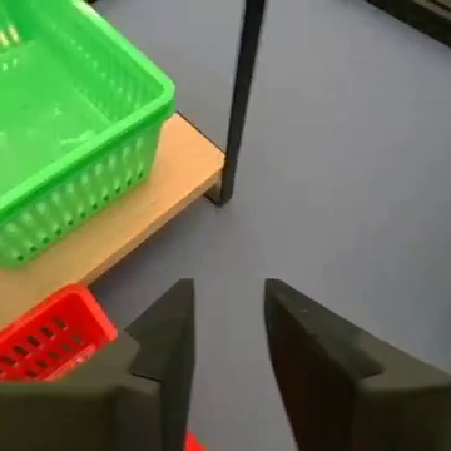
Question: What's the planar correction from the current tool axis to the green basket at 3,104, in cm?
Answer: left: 12.3 cm / up: 4.3 cm

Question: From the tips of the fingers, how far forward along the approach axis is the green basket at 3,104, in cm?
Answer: about 15.5 cm

